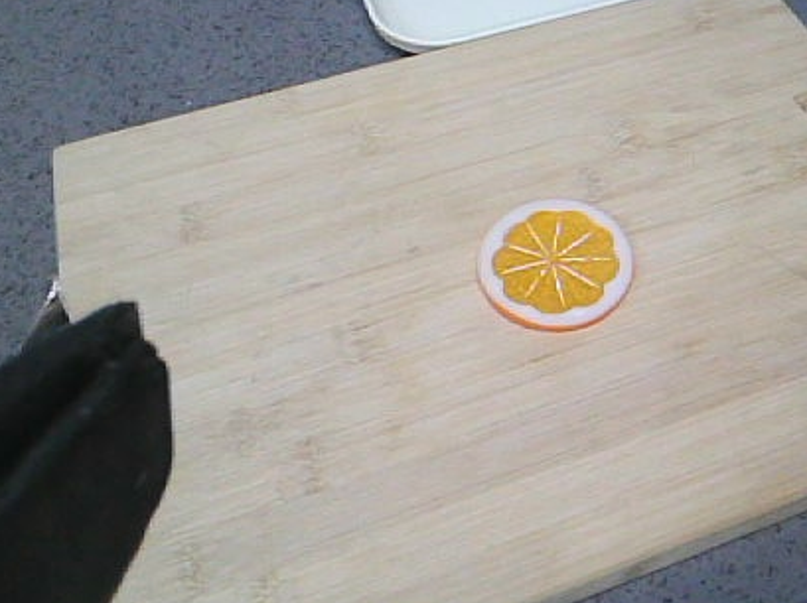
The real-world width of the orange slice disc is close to 56 millimeters.
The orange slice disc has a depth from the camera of 351 millimeters.
